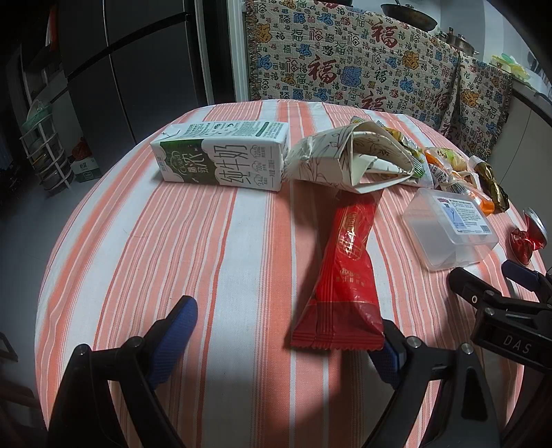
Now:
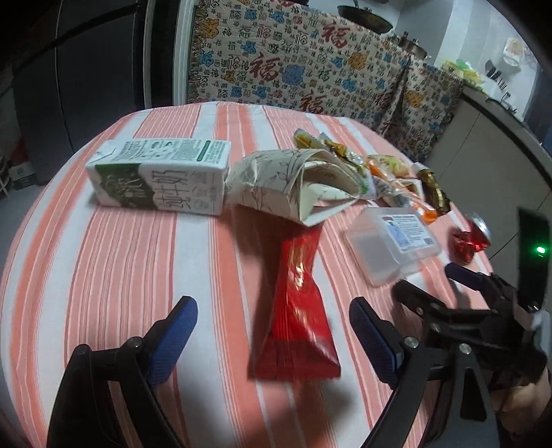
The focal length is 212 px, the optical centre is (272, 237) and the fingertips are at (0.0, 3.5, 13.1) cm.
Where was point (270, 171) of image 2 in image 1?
[324, 143]
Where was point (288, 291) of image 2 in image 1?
[337, 252]
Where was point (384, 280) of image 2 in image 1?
[440, 265]
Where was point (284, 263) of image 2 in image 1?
[335, 228]
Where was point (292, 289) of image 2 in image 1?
[341, 251]
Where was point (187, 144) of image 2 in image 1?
[247, 125]
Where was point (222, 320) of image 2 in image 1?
[268, 285]
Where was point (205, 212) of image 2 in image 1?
[264, 188]
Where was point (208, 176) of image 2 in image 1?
[267, 150]
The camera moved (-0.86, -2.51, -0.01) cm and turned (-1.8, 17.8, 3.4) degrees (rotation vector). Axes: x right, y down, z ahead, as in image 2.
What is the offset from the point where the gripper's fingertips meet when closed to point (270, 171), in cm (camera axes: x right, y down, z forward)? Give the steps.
Same point in image 1: (324, 143)
Lens distortion: too large to triangulate
Depth by eye ~ 12.9 cm
Right of the camera ~ -0.1 cm
Down from the camera ~ -4.2 cm
Offset = (right, down, depth) - fingertips = (-0.1, -4.2, 12.9) - (0.0, 3.5, 13.1) = (-0.1, -7.7, -0.2) cm
Is that point where the fingertips would close? no
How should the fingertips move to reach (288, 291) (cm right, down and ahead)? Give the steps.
Same point in image 1: (337, 252)
Lens distortion: small
With the camera's turn undone = (337, 252) rotated by (1.8, -17.8, -3.4) degrees = (270, 243)
Disparity in y = 243 - 291 = -48 px
Pixels from centre = 243 - 237 = 6 px
Depth = (focal length * move down - pixels from centre * move ahead) / disparity = (212 * (-2.51) - 6 * (-0.01)) / (-48) = (-532.12 - (-0.06)) / (-48) = -532.06 / (-48) = 11.1 cm
Right of the camera = (x - centre x) * depth / focal length = (288 - 272) * 11.1 / 212 = 0.8 cm
Down from the camera = (y - centre y) * depth / focal length = (291 - 237) * 11.1 / 212 = 2.8 cm
Offset = (right, down, depth) - fingertips = (0.8, 2.8, 11.1) - (0.0, 3.5, 13.1) = (0.8, -0.7, -2.0) cm
Is that point where the fingertips would close? maybe
